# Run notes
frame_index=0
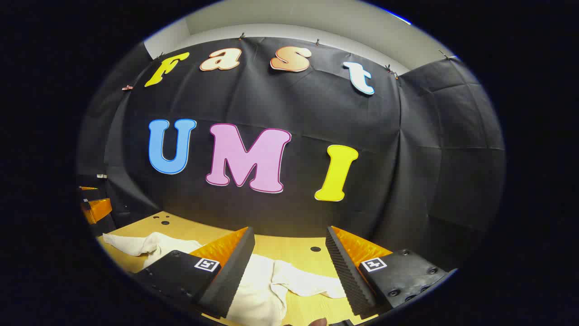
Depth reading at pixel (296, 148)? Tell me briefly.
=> Close to 637 millimeters.
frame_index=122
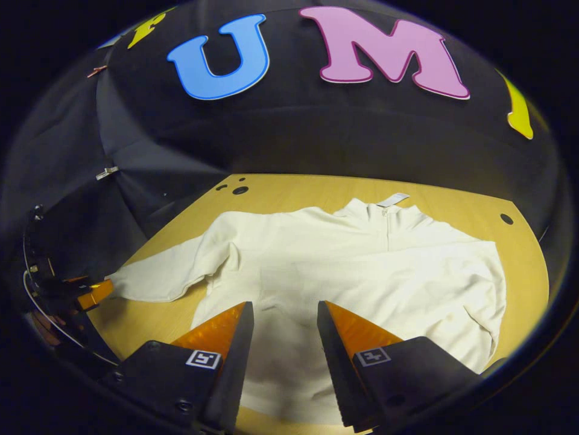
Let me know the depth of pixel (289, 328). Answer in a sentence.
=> Pixel (289, 328) sits about 215 millimeters away.
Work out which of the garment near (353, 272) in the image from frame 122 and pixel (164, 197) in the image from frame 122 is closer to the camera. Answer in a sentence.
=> The garment near (353, 272) in the image from frame 122 is in front.
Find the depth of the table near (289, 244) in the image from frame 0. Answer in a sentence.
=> It's 656 millimeters away.
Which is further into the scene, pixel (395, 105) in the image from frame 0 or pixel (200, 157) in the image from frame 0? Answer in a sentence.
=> Pixel (395, 105) in the image from frame 0 is the farther one.
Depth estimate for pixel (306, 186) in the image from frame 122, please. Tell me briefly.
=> Roughly 576 millimeters.
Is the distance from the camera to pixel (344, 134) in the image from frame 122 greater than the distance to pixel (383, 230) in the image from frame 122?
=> Yes
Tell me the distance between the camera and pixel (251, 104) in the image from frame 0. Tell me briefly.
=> 585 millimeters, roughly.
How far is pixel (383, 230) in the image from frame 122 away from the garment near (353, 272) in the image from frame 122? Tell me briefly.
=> Around 135 millimeters.
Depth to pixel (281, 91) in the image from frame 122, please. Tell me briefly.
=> Around 388 millimeters.
